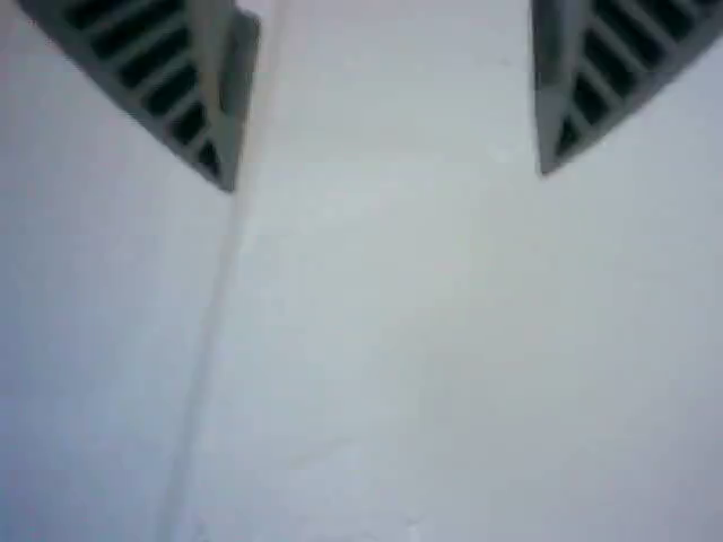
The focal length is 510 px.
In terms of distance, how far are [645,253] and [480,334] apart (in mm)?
59

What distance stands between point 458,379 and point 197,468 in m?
0.10

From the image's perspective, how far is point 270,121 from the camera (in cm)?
16.5

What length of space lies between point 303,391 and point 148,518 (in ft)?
0.25

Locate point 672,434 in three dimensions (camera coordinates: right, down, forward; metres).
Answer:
(0.112, 0.059, 0.178)

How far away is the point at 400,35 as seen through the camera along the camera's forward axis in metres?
0.16

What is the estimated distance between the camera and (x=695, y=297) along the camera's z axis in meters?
0.17

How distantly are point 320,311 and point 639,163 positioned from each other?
0.372 ft

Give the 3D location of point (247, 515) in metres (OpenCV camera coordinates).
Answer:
(-0.037, 0.092, 0.190)

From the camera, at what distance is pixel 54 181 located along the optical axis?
6.74 inches

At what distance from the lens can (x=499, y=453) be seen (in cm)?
18.2

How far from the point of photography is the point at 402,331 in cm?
17.6

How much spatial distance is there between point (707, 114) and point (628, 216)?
0.04 metres

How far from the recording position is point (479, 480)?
18.4cm

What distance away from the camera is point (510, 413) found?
179 millimetres

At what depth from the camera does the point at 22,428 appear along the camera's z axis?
18.8 cm

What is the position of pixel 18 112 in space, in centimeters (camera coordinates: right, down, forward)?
(-10.8, -5.0, 16.9)

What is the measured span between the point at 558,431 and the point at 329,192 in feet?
0.38
